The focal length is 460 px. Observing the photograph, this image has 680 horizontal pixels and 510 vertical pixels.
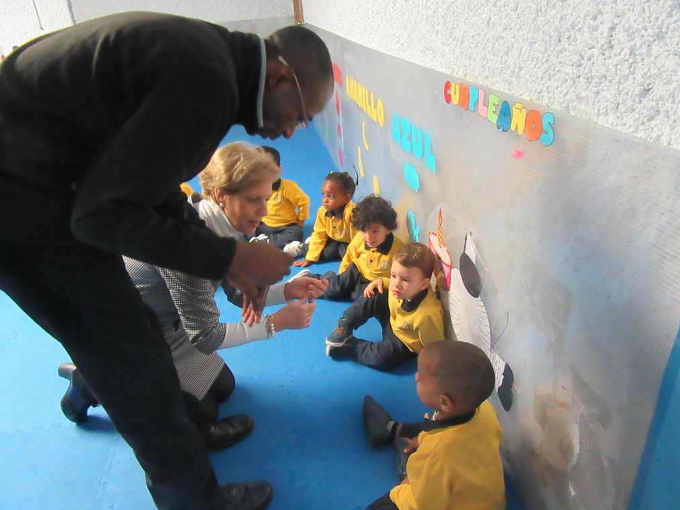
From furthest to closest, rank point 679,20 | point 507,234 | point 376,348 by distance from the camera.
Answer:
1. point 376,348
2. point 507,234
3. point 679,20

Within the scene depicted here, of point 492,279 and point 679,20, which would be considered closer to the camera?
point 679,20

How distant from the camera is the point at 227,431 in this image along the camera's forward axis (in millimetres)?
1428

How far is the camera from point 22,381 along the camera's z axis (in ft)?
5.75

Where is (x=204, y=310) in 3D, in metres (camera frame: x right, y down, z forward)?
(-0.37, 0.15, 1.24)

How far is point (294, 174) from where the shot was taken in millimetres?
3845

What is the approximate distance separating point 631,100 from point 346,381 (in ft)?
4.20

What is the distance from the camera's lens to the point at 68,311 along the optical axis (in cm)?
81

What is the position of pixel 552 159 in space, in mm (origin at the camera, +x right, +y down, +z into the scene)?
(397, -178, 851)

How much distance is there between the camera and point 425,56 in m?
1.46

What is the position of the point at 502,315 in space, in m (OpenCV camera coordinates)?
(0.42, 0.16, 1.17)

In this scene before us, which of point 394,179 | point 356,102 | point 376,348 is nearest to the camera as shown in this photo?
point 376,348

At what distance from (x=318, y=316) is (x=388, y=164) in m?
0.78

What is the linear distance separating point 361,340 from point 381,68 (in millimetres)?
1160

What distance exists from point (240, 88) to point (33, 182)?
349 mm

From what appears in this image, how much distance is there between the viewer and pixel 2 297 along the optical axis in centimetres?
234

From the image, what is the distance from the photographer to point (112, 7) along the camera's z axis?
5.10 metres

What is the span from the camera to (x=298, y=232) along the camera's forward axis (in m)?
2.76

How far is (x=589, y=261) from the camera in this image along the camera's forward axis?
78 centimetres

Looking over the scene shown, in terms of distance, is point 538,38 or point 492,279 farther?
point 492,279

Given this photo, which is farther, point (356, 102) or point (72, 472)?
point (356, 102)

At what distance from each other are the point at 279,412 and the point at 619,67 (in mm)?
1334

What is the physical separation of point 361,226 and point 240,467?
103 cm
